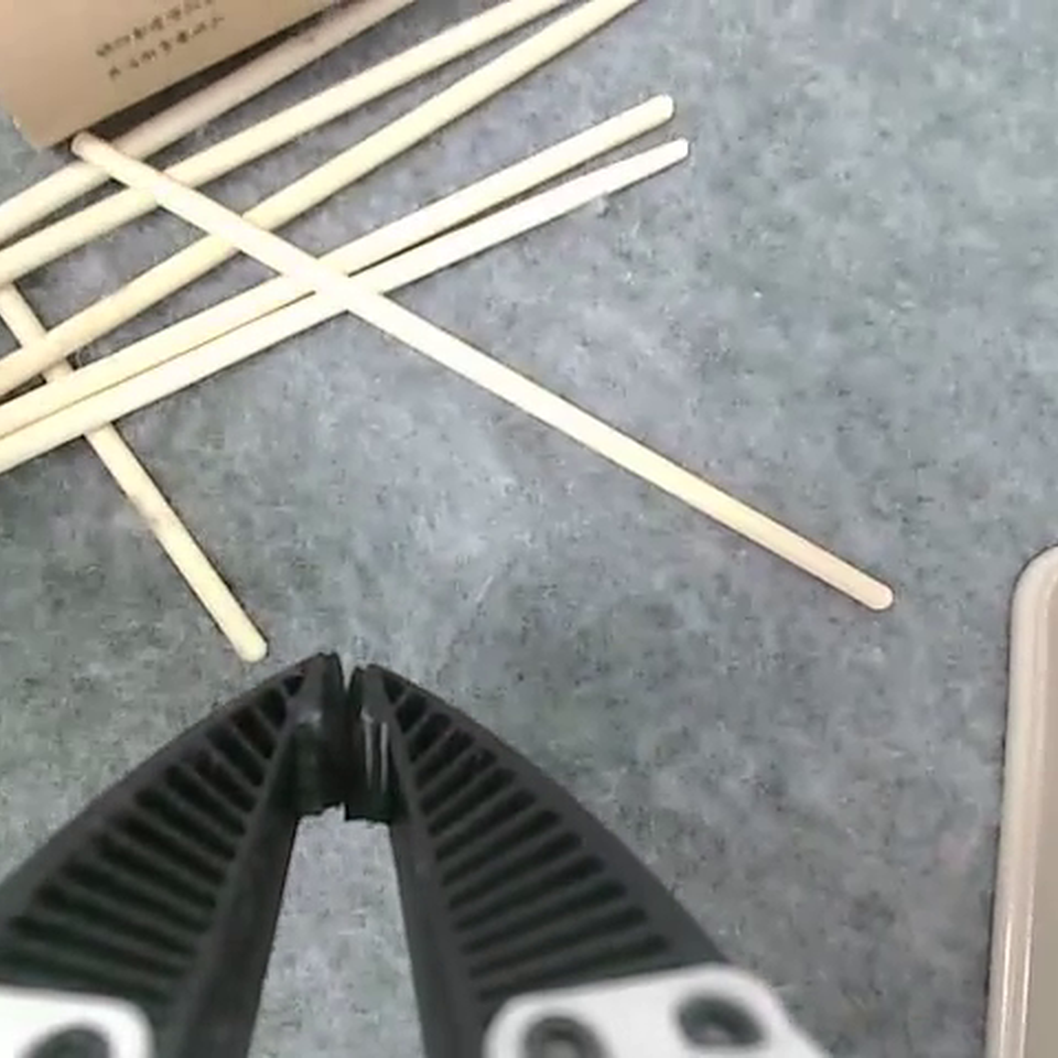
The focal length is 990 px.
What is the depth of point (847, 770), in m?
0.21
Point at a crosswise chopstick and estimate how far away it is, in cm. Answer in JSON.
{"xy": [188, 203], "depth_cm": 20.0}
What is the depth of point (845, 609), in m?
0.22
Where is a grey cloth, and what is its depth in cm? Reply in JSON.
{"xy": [838, 314], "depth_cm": 23.1}
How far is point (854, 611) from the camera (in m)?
0.22
